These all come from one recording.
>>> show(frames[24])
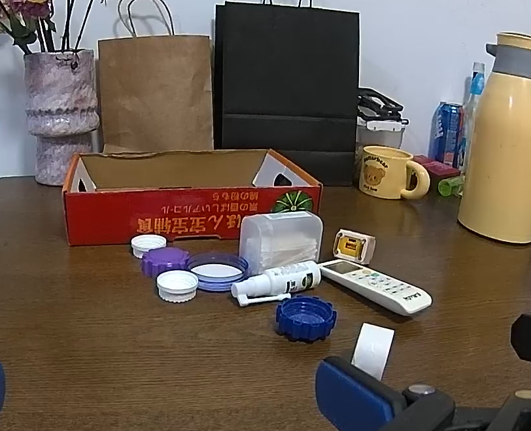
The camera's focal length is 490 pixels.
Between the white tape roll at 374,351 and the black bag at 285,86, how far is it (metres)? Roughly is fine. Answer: 0.60
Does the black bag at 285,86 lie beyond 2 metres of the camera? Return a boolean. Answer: false
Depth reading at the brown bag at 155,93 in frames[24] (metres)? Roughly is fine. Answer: 0.85
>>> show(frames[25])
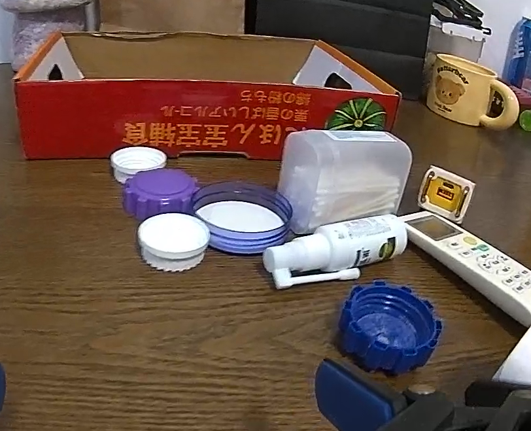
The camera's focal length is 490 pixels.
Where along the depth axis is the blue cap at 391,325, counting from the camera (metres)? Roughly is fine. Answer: 0.25
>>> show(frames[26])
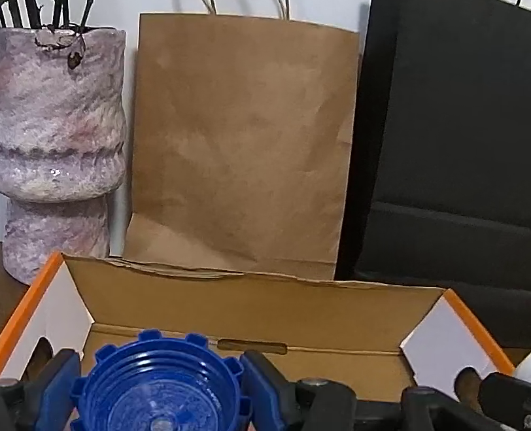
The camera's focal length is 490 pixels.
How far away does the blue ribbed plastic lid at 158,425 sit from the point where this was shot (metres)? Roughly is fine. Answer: 0.13
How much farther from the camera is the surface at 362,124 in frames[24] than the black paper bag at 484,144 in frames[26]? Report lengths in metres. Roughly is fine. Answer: 0.50
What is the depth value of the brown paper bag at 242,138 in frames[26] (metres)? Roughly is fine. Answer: 0.44
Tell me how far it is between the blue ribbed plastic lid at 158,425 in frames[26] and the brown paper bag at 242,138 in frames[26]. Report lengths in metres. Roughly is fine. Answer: 0.34
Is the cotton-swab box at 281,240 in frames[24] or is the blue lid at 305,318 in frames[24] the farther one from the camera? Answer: cotton-swab box
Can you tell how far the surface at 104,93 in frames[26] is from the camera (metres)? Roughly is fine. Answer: 0.39
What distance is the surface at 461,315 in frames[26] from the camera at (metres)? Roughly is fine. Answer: 0.37
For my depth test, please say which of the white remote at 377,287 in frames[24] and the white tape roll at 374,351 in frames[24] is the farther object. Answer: white remote
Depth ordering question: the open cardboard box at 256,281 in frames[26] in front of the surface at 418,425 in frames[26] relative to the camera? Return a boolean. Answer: false
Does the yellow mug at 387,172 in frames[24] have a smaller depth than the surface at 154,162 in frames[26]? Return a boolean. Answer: false
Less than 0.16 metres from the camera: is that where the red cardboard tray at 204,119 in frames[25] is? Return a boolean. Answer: false
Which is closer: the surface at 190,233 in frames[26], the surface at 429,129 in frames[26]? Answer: surface at 429,129 in frames[26]
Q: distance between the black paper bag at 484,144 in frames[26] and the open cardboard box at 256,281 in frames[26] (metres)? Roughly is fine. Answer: 0.24
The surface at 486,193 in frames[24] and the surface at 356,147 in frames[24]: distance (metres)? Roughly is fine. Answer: 0.30
